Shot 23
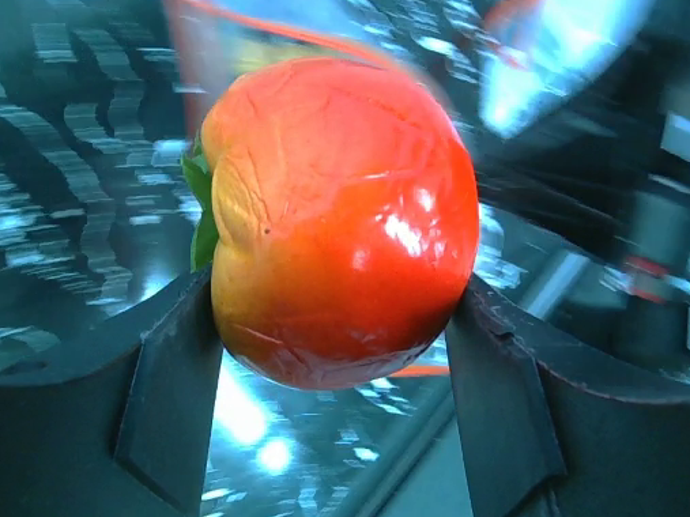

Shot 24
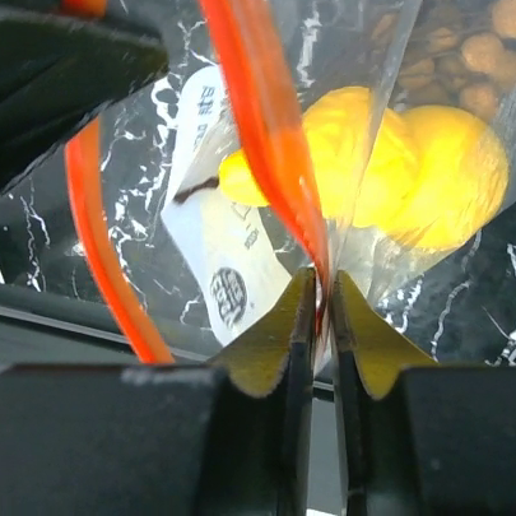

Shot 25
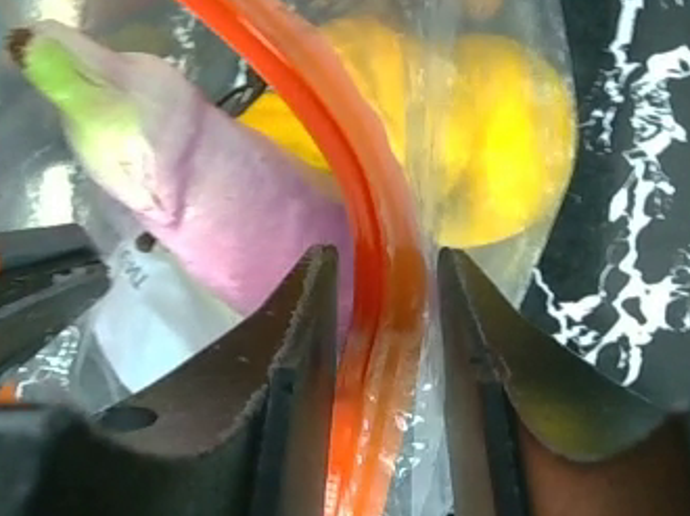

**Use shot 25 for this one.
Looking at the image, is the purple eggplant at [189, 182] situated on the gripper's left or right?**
I'd say left.

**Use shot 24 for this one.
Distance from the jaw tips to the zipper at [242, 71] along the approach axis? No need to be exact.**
17 mm in the pointing direction.

